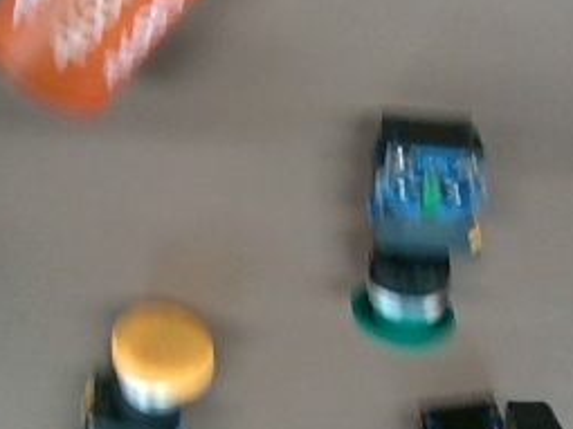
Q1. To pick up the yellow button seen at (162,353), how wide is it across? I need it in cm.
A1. around 4 cm

